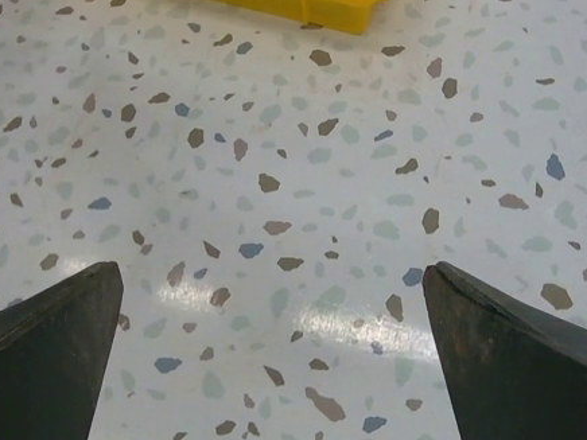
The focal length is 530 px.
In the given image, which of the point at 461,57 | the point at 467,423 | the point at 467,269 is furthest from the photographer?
the point at 461,57

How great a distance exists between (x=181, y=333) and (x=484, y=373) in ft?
1.003

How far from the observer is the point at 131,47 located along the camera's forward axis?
1.609ft

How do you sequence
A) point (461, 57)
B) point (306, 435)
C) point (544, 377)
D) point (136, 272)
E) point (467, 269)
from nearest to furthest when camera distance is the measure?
point (544, 377)
point (306, 435)
point (467, 269)
point (136, 272)
point (461, 57)

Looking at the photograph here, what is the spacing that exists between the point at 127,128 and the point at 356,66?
0.676ft

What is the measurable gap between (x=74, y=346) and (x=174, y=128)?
0.356 meters

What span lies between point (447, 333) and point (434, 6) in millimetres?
411

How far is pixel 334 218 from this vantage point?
1.331 ft

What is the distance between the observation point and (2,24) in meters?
0.522

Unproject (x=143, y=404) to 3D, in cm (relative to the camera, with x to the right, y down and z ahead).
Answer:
(-10.5, 12.9, 36.9)

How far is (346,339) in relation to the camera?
37.1cm

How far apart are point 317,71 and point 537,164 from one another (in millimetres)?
193

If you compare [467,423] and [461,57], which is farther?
[461,57]

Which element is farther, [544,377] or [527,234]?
[527,234]

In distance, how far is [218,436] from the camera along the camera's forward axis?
35.6 cm

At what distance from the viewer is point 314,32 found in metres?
0.474

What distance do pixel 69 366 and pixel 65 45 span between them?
0.471 meters

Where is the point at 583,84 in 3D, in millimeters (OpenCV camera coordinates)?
(232, -109, 426)

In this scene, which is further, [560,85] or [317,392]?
[560,85]

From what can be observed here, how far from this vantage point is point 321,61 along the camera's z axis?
1.514 ft

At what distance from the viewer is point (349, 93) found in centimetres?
44.6

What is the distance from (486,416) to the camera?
0.109 m

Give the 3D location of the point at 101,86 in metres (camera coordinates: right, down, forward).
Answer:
(-0.176, -0.123, 0.477)
